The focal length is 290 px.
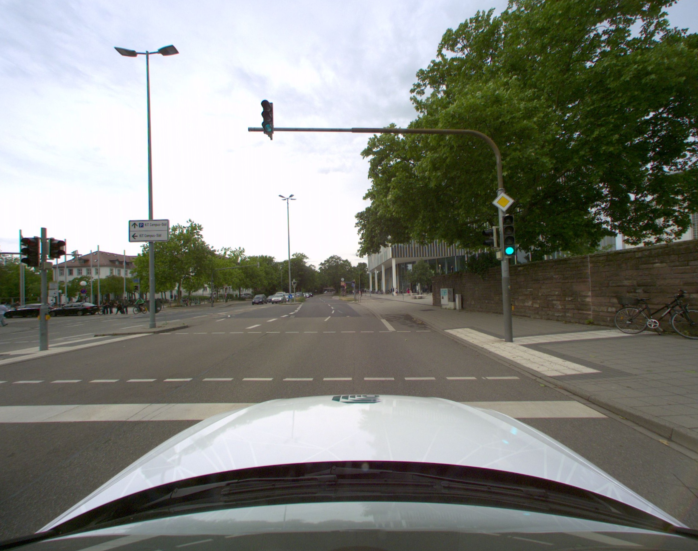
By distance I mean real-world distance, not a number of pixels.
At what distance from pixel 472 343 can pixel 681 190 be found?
13651 millimetres

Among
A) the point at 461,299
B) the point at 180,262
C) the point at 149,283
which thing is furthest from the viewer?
the point at 180,262

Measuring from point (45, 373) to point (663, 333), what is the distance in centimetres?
1392

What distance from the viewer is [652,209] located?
46.5ft

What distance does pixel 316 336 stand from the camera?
9.85 m

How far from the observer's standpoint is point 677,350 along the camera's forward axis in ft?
18.4

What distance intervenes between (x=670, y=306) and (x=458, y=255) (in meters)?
58.9

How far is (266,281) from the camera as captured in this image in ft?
237

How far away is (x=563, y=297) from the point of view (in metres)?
10.3

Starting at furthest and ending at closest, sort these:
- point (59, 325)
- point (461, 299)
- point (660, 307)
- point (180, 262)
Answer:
point (180, 262) → point (59, 325) → point (461, 299) → point (660, 307)

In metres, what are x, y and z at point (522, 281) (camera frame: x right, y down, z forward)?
(7.53, 0.28, 12.44)

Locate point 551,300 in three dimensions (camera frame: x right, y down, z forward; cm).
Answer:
(770, 93, 1086)

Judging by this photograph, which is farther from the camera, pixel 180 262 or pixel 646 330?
pixel 180 262

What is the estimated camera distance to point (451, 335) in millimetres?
9472

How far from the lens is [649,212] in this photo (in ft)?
46.1

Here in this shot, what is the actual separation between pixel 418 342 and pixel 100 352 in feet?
27.7

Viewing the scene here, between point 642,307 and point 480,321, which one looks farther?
point 480,321

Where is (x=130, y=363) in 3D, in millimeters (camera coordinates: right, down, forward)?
(-4740, 1902, 6278)

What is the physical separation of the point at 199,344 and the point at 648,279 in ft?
41.5

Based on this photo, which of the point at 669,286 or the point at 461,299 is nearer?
the point at 669,286

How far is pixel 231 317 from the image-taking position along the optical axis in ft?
59.1

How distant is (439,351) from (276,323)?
924cm

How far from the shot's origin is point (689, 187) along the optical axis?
12915 millimetres
